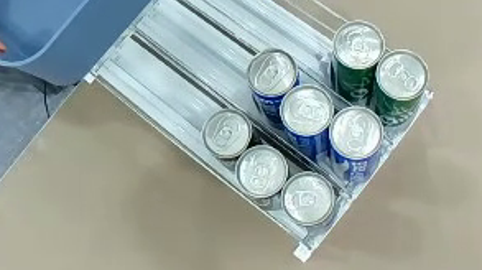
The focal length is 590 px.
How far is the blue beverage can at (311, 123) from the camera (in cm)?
57.7
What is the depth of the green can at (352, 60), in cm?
59.0
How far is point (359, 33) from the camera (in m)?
0.57
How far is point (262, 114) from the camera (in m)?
0.71
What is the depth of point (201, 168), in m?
0.72
